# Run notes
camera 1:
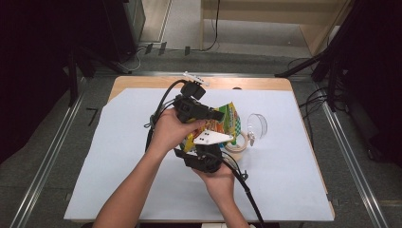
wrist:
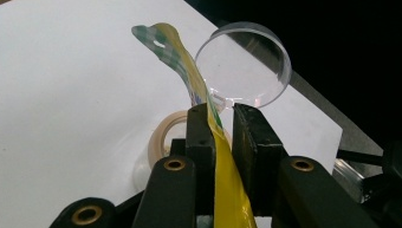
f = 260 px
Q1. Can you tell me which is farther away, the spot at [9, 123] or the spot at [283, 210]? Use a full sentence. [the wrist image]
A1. Measured from the camera, the farther of the spot at [9, 123] and the spot at [283, 210] is the spot at [9, 123].

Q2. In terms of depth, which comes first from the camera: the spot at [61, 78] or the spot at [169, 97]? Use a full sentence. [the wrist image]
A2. Between the spot at [61, 78] and the spot at [169, 97], the one closer to the camera is the spot at [61, 78].

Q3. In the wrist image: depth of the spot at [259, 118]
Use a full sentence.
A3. The estimated depth of the spot at [259, 118] from the camera is 9.8 centimetres.

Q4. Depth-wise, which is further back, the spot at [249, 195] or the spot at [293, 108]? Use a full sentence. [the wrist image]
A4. As for the spot at [249, 195] and the spot at [293, 108], the farther away is the spot at [293, 108].

